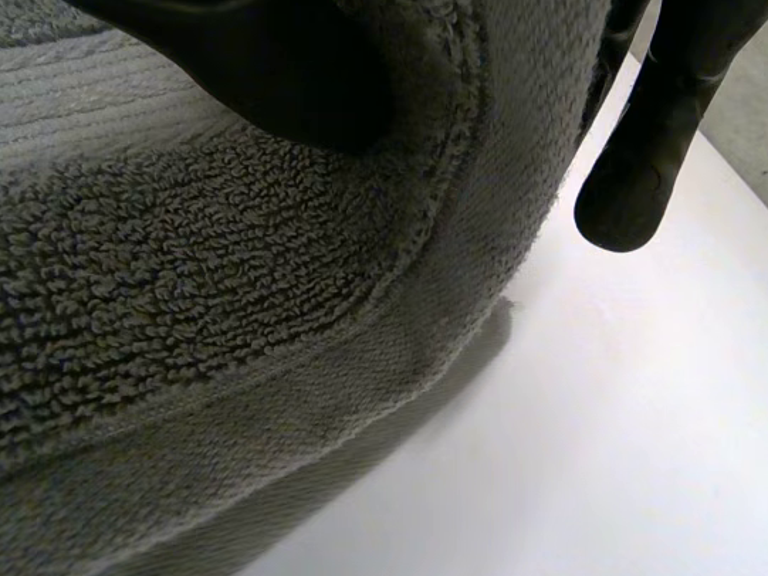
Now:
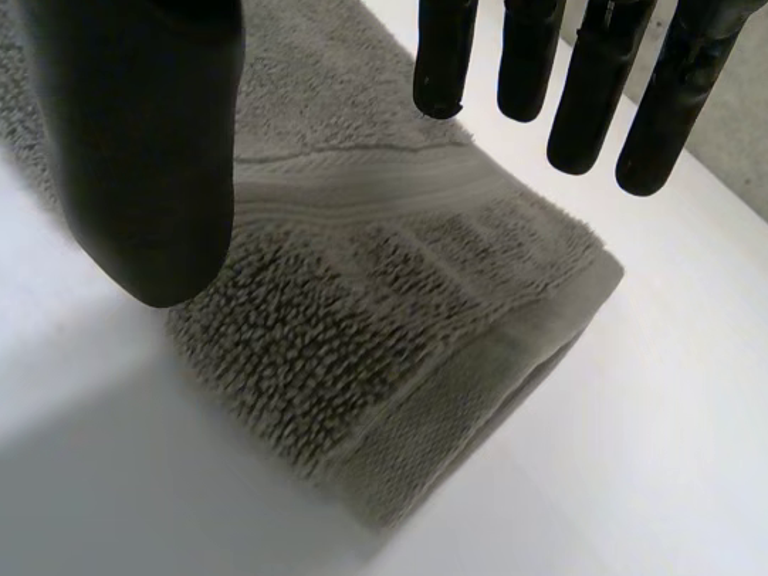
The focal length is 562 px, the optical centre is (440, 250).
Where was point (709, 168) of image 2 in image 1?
[722, 153]
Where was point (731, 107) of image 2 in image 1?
[757, 83]
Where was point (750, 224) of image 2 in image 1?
[758, 224]
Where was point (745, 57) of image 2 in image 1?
out of view
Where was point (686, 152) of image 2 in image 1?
[697, 132]
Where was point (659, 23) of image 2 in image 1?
out of view
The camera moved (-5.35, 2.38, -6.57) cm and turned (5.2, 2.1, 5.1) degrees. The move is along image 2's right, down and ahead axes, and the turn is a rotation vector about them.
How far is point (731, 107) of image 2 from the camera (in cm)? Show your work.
Match in image 1: (757, 83)
Lens distortion: small
With the camera's turn undone = (757, 83) rotated by (-5.2, -2.1, -5.1) degrees = (710, 115)
Disparity in x = 710 - 731 = -21 px
Pixels from centre = 710 - 440 = 270 px
Depth = (focal length * move right - pixels from centre * move ahead) / disparity = (562 * (-5.35) - 270 * (-6.57)) / (-21) = (-3006.7 - (-1773.9)) / (-21) = -1232.8 / (-21) = 58.7 cm
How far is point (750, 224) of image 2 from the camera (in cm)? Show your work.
Match in image 1: (758, 224)
Lens distortion: small
With the camera's turn undone = (758, 224) rotated by (-5.2, -2.1, -5.1) degrees = (729, 248)
Disparity in y = 248 - 224 = 24 px
Pixels from centre = 248 - 250 = -2 px
Depth = (focal length * move down - pixels from centre * move ahead) / disparity = (562 * 2.38 - (-2) * (-6.57)) / 24 = (1337.56 - 13.14) / 24 = 1324.42 / 24 = 55.2 cm
